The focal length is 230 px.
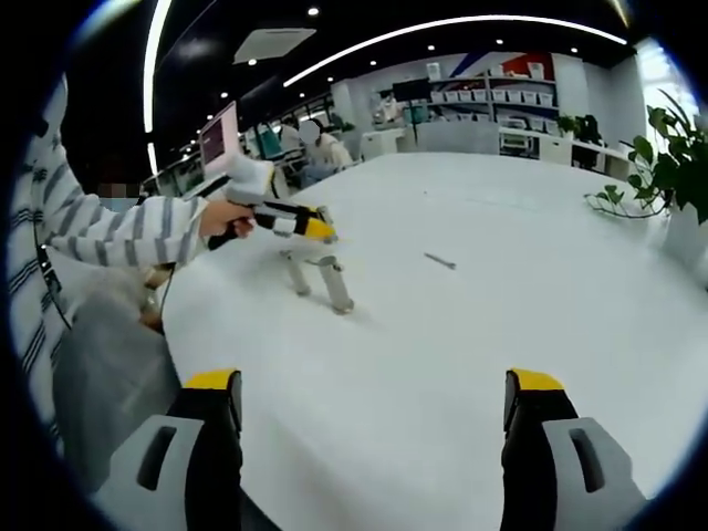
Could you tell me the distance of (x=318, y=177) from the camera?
2.203 m

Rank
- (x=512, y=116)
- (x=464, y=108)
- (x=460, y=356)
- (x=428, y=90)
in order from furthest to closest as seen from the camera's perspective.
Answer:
1. (x=464, y=108)
2. (x=512, y=116)
3. (x=428, y=90)
4. (x=460, y=356)

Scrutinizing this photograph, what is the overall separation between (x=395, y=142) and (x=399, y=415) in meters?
3.976

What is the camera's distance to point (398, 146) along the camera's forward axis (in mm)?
3534

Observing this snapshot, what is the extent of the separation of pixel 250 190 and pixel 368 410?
311mm

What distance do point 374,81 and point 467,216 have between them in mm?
5947

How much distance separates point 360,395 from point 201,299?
346 millimetres

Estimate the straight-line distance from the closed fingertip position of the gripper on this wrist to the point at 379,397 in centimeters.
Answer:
6.1

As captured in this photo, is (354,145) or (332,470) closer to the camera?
(332,470)

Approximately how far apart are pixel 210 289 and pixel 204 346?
0.157 meters

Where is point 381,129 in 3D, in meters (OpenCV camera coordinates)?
(0.326, -3.049, 4.456)

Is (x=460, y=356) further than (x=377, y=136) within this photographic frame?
No

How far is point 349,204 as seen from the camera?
0.555m

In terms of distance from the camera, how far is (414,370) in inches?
7.24

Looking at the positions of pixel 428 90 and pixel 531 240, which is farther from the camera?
pixel 428 90

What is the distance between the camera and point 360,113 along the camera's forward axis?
474.5cm

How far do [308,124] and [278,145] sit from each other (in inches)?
22.38

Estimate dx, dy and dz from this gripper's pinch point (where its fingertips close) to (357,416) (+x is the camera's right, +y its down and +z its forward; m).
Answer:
(-0.010, 0.053, 0.033)

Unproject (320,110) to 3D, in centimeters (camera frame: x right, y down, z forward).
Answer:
(-115.8, -404.3, 485.2)

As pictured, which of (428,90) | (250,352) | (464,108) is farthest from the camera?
(464,108)

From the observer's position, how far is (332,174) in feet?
7.124

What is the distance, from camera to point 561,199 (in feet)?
1.262

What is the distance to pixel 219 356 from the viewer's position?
23.2cm

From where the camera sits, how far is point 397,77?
13.323 ft

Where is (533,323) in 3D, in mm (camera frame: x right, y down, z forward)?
(165, 53, 184)

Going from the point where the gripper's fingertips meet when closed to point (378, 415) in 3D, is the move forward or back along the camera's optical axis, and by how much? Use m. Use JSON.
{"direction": "forward", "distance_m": 0.031}

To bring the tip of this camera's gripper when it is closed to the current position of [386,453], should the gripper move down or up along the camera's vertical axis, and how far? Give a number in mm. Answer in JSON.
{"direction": "down", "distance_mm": 69}
